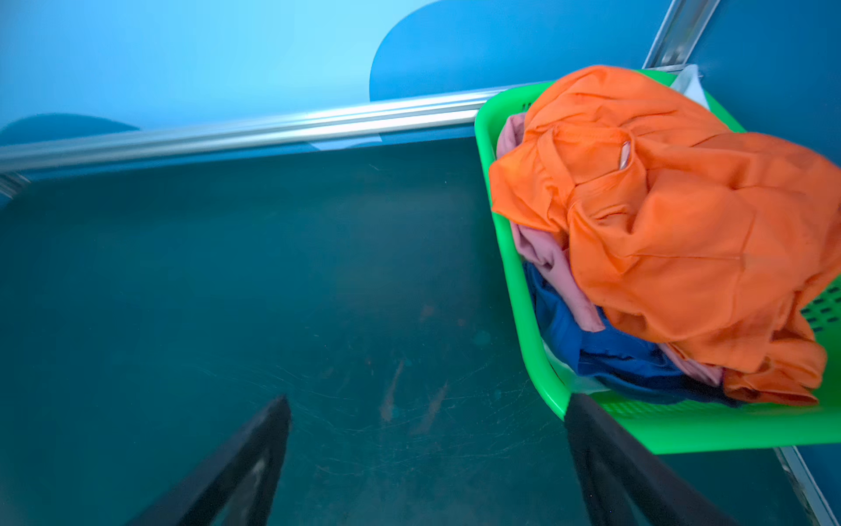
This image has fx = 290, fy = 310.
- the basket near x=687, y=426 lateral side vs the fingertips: Right
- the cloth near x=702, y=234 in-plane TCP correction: Right: 20 cm, then up: 0 cm
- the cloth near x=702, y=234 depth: 21 cm
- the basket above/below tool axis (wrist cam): Down: 10 cm
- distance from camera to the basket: 19 cm
